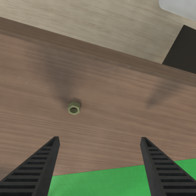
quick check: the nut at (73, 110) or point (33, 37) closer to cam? point (33, 37)
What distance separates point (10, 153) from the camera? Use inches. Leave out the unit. 6.8
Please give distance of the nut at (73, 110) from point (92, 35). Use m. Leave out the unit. 0.824
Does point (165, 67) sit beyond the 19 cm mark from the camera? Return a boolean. False
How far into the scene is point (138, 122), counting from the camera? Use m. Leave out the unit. 0.145
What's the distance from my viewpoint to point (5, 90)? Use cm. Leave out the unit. 12.3
